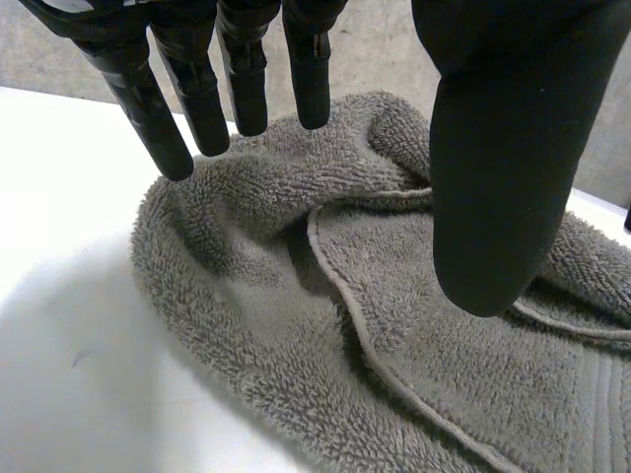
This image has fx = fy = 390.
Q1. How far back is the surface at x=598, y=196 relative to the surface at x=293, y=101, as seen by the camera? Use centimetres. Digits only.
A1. 37.0

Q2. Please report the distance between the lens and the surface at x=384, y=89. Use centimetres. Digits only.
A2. 67.6

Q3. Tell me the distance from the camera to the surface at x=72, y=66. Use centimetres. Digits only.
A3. 51.6

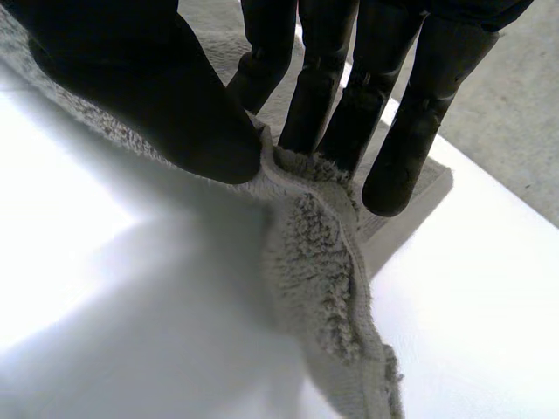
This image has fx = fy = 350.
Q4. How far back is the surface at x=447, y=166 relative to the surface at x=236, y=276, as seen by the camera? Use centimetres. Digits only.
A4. 16.8

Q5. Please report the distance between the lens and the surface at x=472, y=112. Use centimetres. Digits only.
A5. 47.8

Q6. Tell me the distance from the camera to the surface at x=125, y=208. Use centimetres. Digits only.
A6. 29.4

